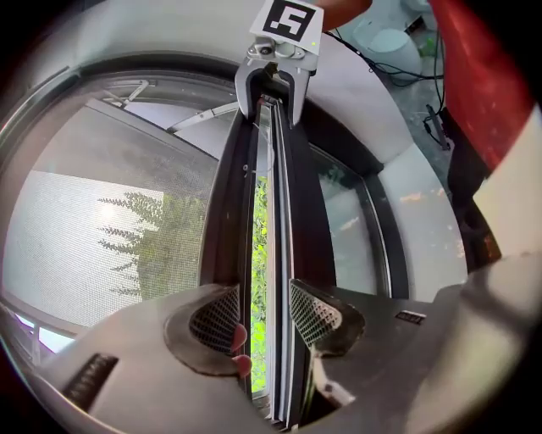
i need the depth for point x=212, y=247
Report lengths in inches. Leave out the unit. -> 3.9
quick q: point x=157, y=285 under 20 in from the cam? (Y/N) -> Y.
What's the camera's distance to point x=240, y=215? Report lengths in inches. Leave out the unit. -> 4.5
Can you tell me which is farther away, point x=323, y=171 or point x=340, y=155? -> point x=323, y=171
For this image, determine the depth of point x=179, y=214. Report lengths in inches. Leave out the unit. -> 14.7
